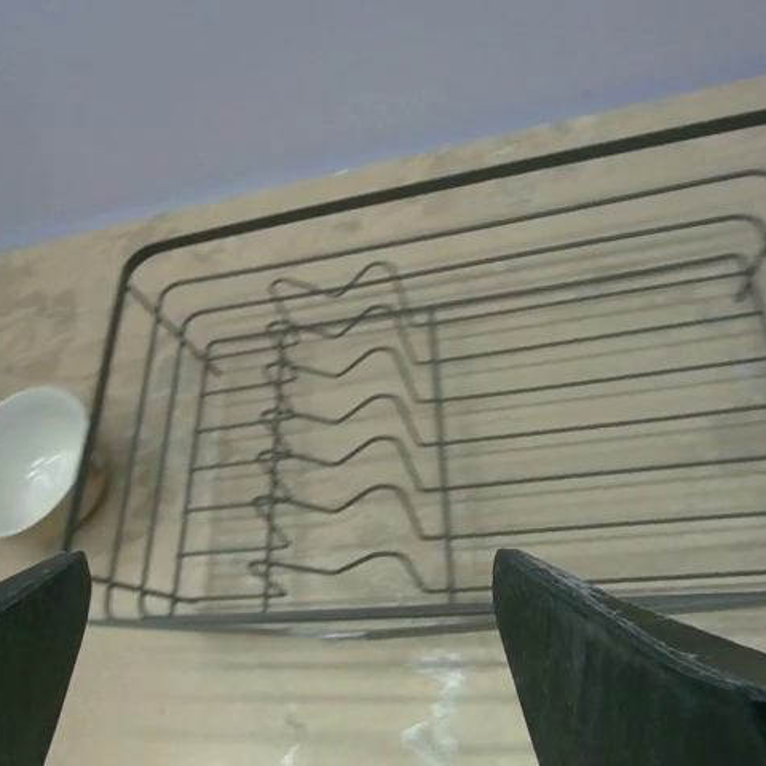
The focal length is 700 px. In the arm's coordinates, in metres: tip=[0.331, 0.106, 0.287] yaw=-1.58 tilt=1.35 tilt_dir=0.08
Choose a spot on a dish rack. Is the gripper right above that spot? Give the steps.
Dish rack: pixel (573, 355)
Spot straight below the gripper: (469, 737)
Gap right in the image ≈ 0.101 m
Gap up in the image ≈ 0.218 m
Image right, in the arm's axes = (cos(yaw), sin(yaw)) = (cos(-1.58), sin(-1.58)) = (-0.009, -1.000)
Image up, in the arm's axes = (-sin(yaw), cos(yaw)) = (1.000, -0.009)
Move = gap right * image right + gap up * image up = 0.101 * (-0.009, -1.000) + 0.218 * (1.000, -0.009) = (0.217, -0.103) m
New position = tip + move = (0.331, 0.106) + (0.217, -0.103) = (0.548, 0.003) m
Length of the move = sqrt(0.217^2 + (-0.103)^2) = 0.240 m
Lined up (within 0.02 m)? 0.240 >= 0.02, so no
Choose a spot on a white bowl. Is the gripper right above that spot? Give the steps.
White bowl: pixel (18, 455)
Spot straight below the gripper: (469, 737)
Gap right in the image ≈ -0.305 m
Gap up in the image ≈ 0.206 m
Image right, in the arm's axes = (cos(yaw), sin(yaw)) = (cos(-1.58), sin(-1.58)) = (-0.009, -1.000)
Image up, in the arm's axes = (-sin(yaw), cos(yaw)) = (1.000, -0.009)
Move = gap right * image right + gap up * image up = -0.305 * (-0.009, -1.000) + 0.206 * (1.000, -0.009) = (0.209, 0.303) m
New position = tip + move = (0.331, 0.106) + (0.209, 0.303) = (0.540, 0.409) m
Length of the move = sqrt(0.209^2 + 0.303^2) = 0.368 m
Lined up (within 0.02 m)? 0.368 >= 0.02, so no
